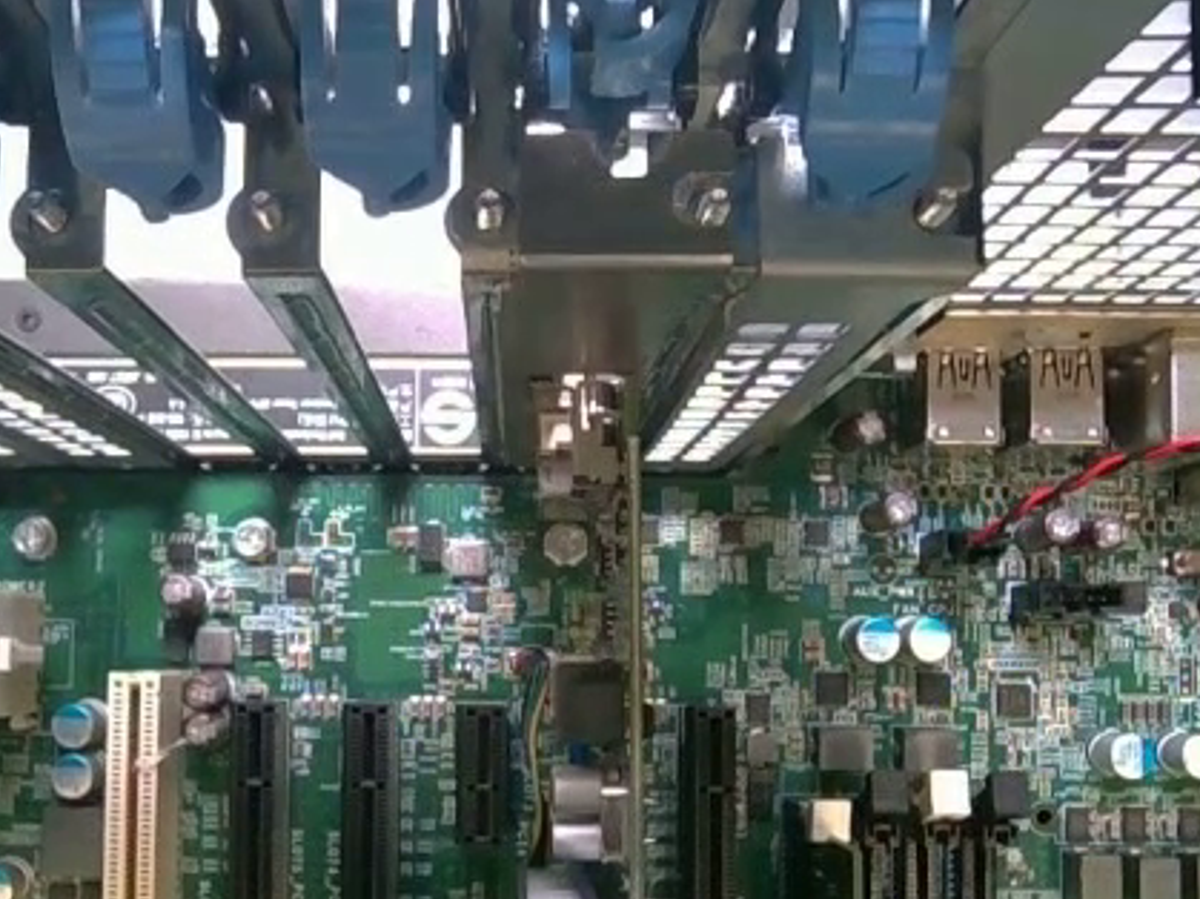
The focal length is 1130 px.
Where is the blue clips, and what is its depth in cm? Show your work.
Location: (141, 64)
Opposite edges: (59, 100), (206, 72)
Apparent size = √((206 − 59)² + (100 − 72)²) = 150 px
Actual size ≈ 1.2 cm
Distance = focal length × actual size ÷ apparent size = 1130 × 1.2 ÷ 150 = 9.0 cm
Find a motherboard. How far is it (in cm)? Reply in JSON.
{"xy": [399, 611], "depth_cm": 21.2}
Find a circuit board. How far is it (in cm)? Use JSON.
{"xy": [1169, 668], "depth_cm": 20.7}
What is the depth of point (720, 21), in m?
0.093
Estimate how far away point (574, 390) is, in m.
0.142
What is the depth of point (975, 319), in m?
0.179
